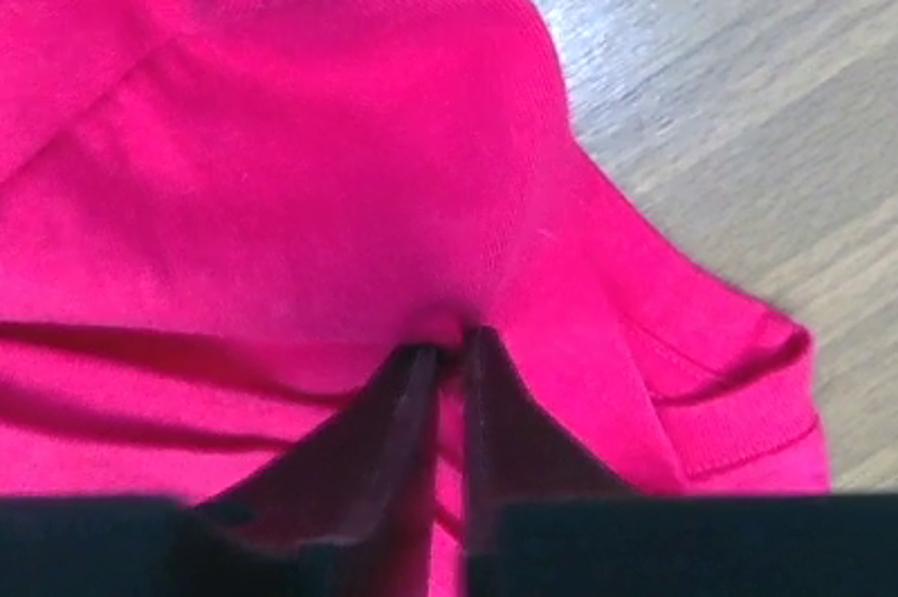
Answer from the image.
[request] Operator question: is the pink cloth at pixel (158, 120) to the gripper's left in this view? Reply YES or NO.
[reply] YES
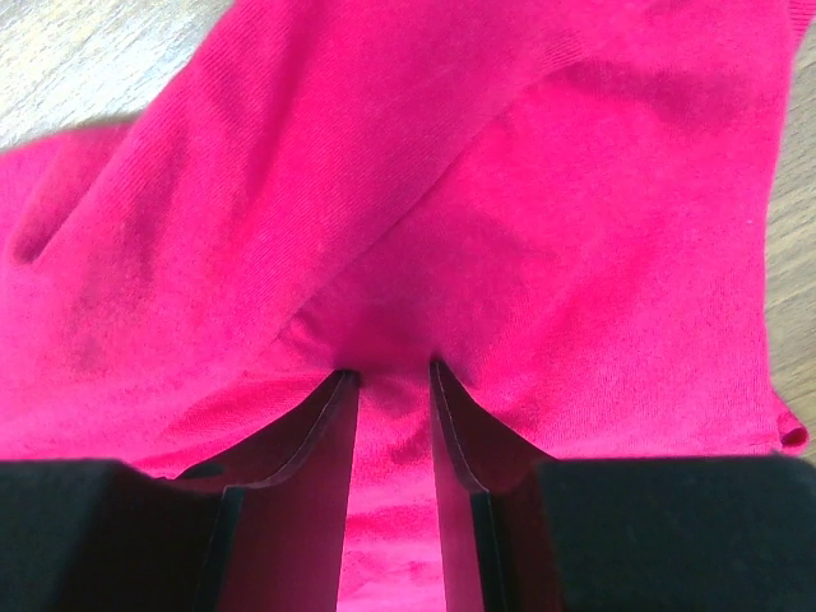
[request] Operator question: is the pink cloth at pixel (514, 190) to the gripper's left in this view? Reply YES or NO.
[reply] NO
